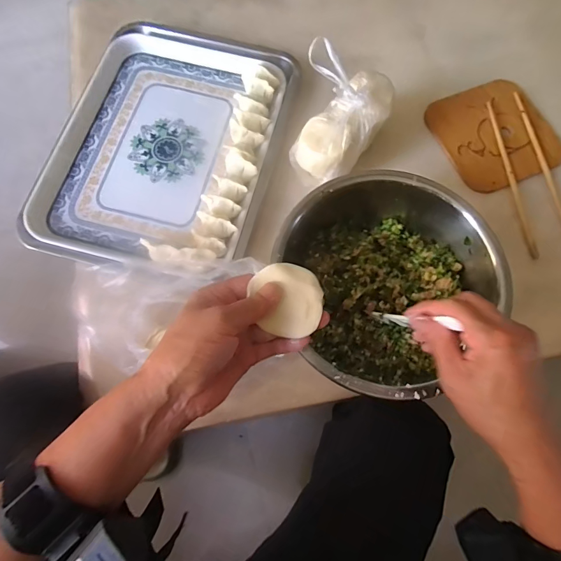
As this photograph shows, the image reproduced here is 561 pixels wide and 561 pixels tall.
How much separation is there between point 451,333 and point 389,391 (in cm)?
8.0

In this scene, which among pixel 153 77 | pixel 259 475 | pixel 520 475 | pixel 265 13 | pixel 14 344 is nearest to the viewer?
pixel 520 475

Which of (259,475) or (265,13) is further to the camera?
(259,475)

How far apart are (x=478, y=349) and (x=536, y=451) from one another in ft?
0.232

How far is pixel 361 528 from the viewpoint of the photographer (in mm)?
395

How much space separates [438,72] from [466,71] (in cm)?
4.6

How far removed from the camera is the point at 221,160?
1.681 ft

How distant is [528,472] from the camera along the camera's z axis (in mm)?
250

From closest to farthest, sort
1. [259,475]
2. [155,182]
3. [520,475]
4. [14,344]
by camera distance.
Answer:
[520,475] < [155,182] < [259,475] < [14,344]

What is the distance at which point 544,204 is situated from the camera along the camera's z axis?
19.90 inches

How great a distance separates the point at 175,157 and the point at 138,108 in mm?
100

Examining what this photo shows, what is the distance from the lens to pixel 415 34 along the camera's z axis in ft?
2.006

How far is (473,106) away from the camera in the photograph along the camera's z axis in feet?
1.815

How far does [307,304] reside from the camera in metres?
0.299

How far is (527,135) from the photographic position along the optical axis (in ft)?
1.781

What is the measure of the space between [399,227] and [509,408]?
250 millimetres

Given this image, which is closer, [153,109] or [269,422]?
[153,109]

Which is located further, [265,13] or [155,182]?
[265,13]

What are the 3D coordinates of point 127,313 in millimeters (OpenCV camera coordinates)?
(-170, 37, 422)

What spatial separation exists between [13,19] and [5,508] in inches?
63.03

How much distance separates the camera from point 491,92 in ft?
1.839

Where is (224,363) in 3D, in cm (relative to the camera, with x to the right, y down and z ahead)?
(-4.1, 6.0, 27.4)

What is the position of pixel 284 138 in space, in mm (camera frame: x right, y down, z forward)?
(5, -195, 521)
